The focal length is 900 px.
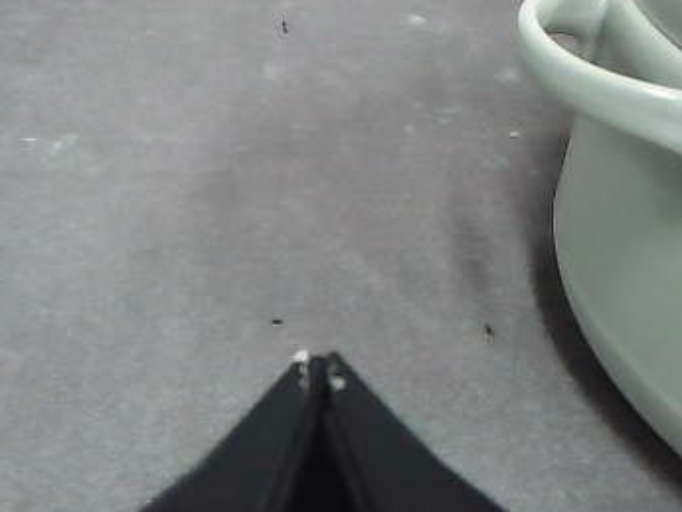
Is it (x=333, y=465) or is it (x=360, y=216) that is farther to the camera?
(x=360, y=216)

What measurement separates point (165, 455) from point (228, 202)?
0.129 m

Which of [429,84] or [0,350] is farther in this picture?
[429,84]

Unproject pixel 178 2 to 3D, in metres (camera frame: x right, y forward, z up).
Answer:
(-0.096, 0.524, 0.151)

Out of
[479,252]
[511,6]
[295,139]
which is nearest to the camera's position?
[479,252]

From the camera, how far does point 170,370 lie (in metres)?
0.293

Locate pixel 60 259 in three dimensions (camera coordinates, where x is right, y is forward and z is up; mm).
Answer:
(-105, 335, -1)

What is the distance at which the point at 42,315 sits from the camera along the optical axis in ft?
1.023

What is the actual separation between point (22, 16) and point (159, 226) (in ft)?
0.735

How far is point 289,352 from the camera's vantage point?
301mm

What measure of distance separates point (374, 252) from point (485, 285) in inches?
1.72

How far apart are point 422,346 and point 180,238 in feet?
0.347

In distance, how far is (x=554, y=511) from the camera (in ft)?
0.840

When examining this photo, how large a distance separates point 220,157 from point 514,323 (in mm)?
154

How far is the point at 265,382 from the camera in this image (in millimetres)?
290

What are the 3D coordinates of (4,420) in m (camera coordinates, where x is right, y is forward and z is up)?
(-0.103, 0.276, -0.050)

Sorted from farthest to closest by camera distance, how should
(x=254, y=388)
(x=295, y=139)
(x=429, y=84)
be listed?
(x=429, y=84)
(x=295, y=139)
(x=254, y=388)

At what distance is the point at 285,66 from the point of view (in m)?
0.462

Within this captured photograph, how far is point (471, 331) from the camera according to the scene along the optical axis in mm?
311

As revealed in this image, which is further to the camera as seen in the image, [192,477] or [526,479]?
[526,479]

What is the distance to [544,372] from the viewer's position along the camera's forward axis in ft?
0.974

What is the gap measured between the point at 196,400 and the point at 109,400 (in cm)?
2.7

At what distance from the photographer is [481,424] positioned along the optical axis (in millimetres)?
280
